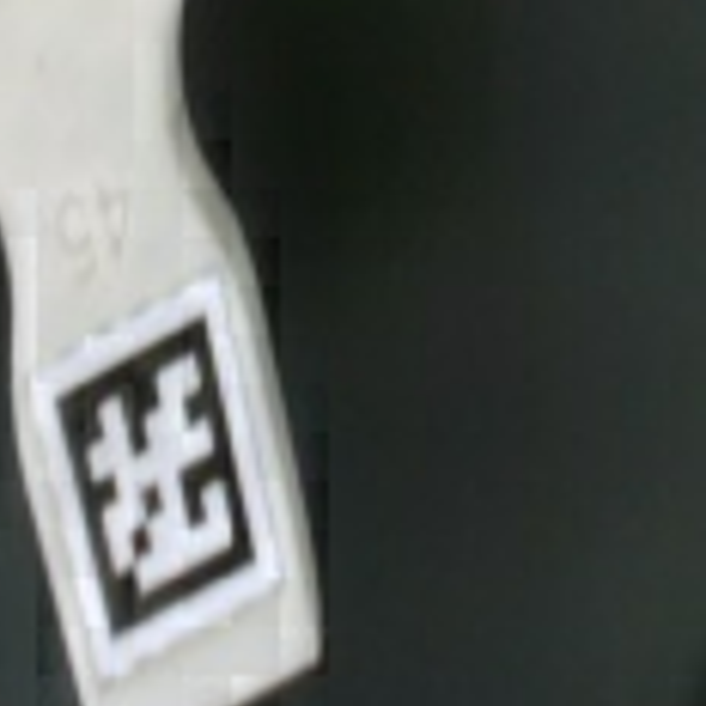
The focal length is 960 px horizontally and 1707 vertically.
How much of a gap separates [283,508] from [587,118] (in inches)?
2.55

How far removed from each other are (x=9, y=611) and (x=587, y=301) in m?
0.101

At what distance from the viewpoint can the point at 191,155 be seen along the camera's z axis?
0.379ft

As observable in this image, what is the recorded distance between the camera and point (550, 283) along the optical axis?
157mm

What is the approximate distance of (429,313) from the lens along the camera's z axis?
15.7cm

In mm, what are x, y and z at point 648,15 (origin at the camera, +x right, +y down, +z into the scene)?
(46, -30, 150)

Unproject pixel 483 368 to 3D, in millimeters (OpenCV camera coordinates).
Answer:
(22, 1, 159)

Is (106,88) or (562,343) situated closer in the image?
(106,88)

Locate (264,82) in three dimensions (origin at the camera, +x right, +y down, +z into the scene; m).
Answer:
(-0.014, -0.024, 0.149)

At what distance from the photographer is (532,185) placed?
0.505 feet

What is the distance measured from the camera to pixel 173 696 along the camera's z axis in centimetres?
12.3

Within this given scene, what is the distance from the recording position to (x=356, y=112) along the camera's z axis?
0.494 ft

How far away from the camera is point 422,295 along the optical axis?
156mm

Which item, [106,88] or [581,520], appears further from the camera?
[581,520]

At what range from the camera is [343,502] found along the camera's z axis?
163mm

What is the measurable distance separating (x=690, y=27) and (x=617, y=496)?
0.045 metres

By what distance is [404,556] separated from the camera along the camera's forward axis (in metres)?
0.165

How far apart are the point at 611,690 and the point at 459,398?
42 millimetres

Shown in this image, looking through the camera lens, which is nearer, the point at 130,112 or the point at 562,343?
the point at 130,112

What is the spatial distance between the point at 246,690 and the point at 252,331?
2.6 cm
